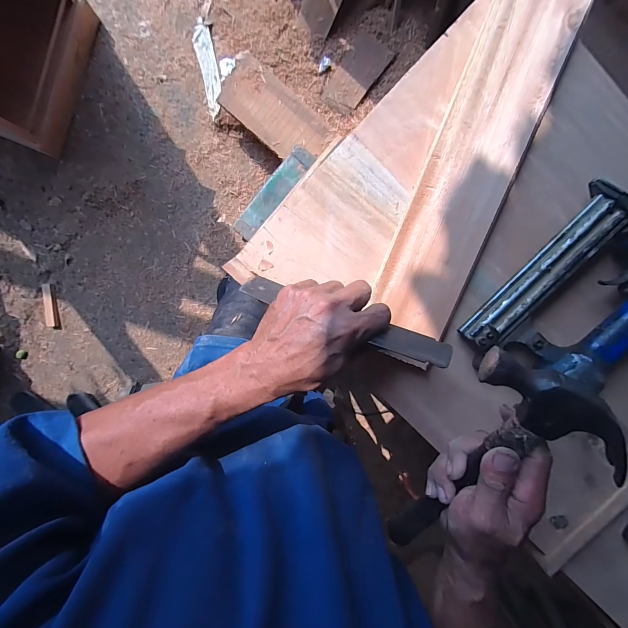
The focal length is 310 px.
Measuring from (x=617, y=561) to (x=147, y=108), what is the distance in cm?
160.6

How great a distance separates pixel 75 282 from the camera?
1.215m

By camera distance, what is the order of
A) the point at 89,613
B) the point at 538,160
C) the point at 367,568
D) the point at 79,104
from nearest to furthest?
the point at 89,613, the point at 367,568, the point at 538,160, the point at 79,104

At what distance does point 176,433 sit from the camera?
251mm

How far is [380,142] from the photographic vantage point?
323mm

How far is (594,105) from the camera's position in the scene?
12.96 inches

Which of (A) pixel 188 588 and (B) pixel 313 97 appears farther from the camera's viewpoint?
(B) pixel 313 97

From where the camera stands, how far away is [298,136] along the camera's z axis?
104.4 cm

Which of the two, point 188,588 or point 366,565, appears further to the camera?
point 366,565

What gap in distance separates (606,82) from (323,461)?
0.487 m

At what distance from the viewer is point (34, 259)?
117.5 centimetres

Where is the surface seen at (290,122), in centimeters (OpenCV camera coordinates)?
(-7.7, -63.3, 103.5)

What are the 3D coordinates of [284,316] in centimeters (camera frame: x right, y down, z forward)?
(-2.5, 0.2, 26.1)

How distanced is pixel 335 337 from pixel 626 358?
355 mm

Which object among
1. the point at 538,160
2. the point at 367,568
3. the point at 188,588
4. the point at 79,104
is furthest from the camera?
the point at 79,104

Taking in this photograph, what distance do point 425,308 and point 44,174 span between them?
4.750ft

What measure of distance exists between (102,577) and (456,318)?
1.142ft

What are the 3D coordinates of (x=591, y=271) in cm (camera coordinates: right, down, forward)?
(30.4, -4.7, 34.4)

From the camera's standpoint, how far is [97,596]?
152mm

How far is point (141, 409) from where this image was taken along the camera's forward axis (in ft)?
0.834

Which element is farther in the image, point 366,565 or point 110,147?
point 110,147

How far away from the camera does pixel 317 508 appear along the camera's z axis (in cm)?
25.1

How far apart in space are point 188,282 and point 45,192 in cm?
58.6
